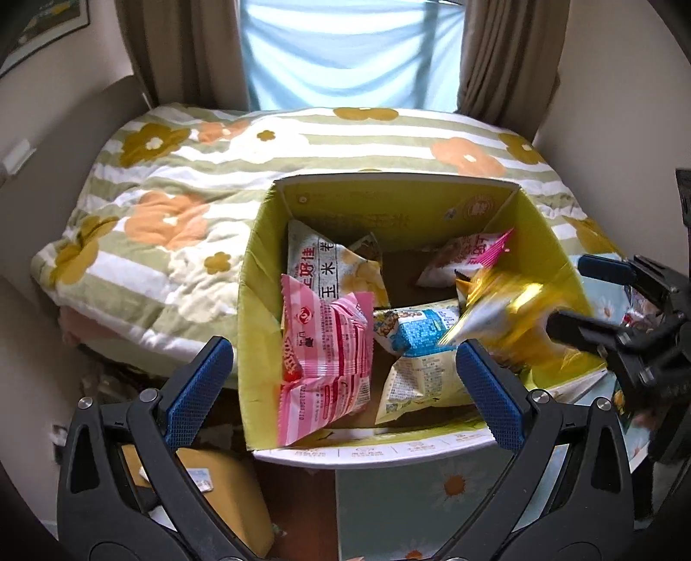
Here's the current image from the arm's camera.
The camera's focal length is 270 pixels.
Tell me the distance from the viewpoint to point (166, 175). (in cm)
I'd say 69.2 cm.
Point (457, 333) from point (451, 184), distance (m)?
Roughly 0.166 m.
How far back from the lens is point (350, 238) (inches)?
Approximately 13.1 in.
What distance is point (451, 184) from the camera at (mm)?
276 mm or so.
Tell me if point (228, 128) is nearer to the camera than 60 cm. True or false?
False.
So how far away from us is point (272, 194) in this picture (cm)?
Point (272, 194) sits about 25.8 cm away.
